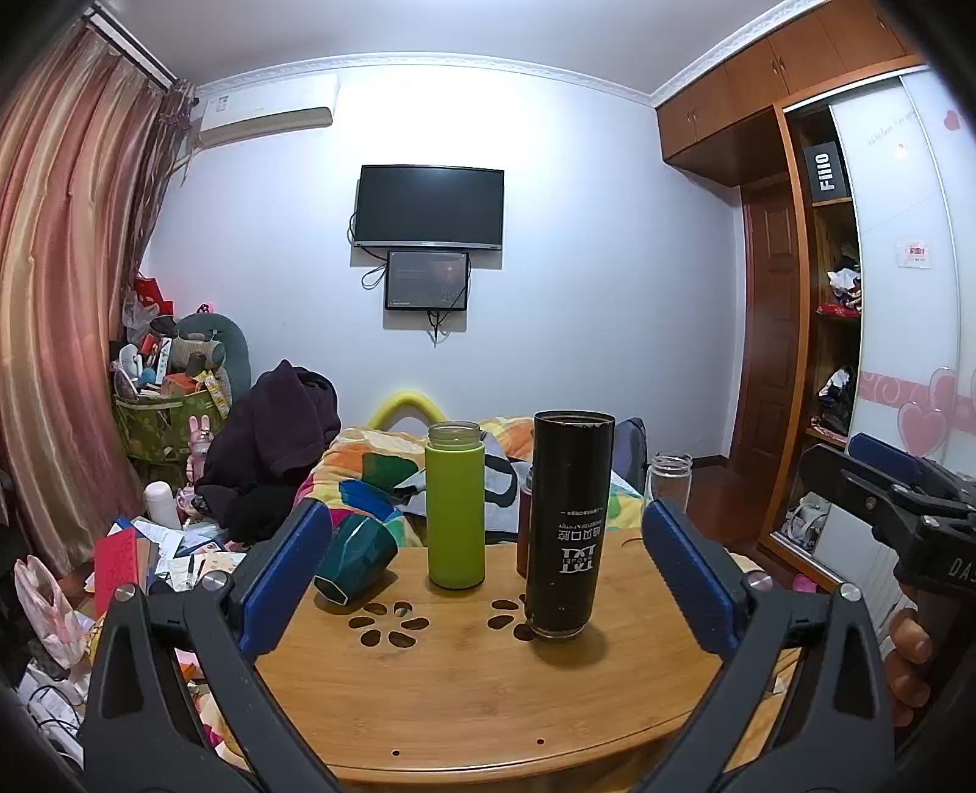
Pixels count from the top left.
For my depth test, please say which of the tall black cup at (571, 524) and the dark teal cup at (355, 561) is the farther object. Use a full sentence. Given the tall black cup at (571, 524) and the dark teal cup at (355, 561), the farther one from the lens is the dark teal cup.
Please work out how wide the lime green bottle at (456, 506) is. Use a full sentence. In reality, the lime green bottle at (456, 506) is 0.060 metres wide.
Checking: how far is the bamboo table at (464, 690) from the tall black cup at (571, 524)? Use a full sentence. Measured in 3D, the distance from the bamboo table at (464, 690) to the tall black cup at (571, 524) is 0.160 metres.
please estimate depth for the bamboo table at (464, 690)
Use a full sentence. Measured from the camera, the bamboo table at (464, 690) is 0.225 metres away.
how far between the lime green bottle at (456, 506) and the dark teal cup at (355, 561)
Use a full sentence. Going straight from the lime green bottle at (456, 506) to the dark teal cup at (355, 561) covers 0.118 metres.
